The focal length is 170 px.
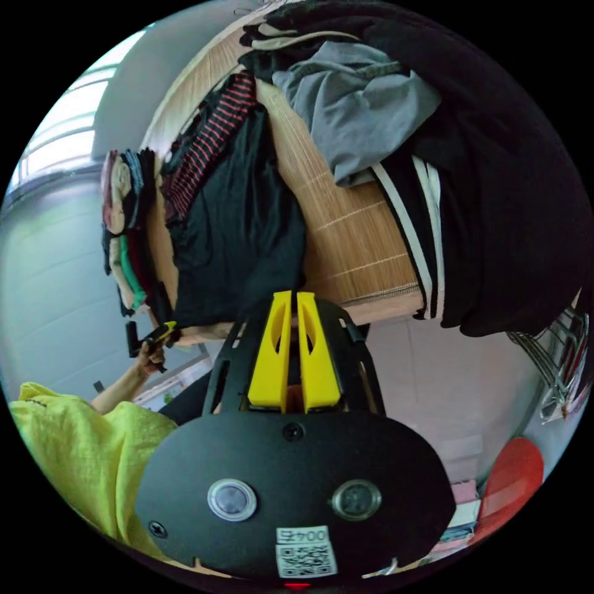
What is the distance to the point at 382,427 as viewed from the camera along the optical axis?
0.144ft

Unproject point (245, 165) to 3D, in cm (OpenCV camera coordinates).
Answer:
(-9.1, -23.0, 23.2)

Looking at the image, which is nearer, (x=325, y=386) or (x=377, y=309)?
(x=325, y=386)

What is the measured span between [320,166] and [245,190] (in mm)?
129

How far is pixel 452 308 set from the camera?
6.35 inches

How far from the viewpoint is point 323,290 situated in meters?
0.236

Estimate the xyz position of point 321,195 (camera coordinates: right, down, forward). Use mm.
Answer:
(29, -136, 198)

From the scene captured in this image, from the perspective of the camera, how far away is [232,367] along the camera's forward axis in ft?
0.226

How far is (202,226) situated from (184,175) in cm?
17.5

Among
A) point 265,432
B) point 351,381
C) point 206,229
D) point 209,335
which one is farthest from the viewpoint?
point 209,335

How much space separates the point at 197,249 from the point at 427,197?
0.462m

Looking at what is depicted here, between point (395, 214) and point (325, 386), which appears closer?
point (325, 386)

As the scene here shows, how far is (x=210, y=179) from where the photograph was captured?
11.30 inches

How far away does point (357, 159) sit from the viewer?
13.7cm

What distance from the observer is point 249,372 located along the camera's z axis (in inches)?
2.65

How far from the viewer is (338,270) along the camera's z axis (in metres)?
0.216

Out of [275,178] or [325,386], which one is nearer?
[325,386]

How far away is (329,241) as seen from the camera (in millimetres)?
211

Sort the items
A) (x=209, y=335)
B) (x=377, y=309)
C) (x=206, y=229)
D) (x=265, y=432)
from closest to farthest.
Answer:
(x=265, y=432) → (x=377, y=309) → (x=206, y=229) → (x=209, y=335)

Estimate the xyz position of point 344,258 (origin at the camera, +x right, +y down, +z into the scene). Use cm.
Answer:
(5.7, -5.3, 20.8)

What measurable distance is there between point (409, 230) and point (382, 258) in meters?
0.046

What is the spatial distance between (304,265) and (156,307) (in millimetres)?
769

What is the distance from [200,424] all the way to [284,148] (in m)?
0.311
